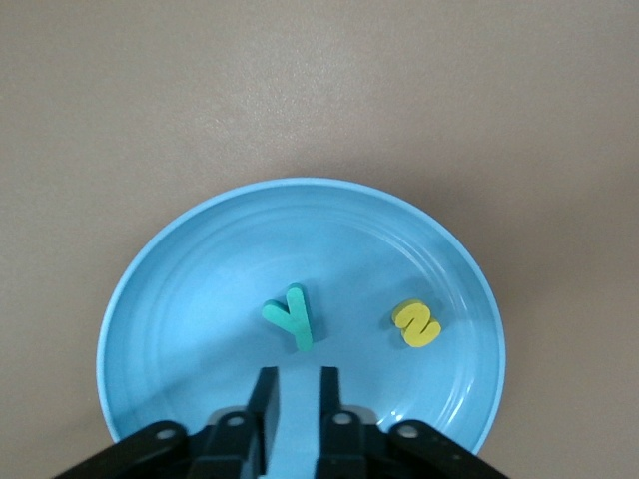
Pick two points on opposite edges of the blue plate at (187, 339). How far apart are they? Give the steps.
Real size ≈ 18.8 cm
Edge pixels: (102, 328), (501, 328)
Size in the image = 501 − 102 = 399 px
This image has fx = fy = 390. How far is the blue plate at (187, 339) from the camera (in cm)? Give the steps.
Depth = focal length × real size / size in the image = 390 × 18.8 / 399 = 18.4 cm
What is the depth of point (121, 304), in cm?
17.8
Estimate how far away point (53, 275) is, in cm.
19.4
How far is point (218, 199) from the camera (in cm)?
16.6
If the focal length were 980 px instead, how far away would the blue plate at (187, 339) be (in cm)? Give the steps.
Depth = focal length × real size / size in the image = 980 × 18.8 / 399 = 46.2 cm
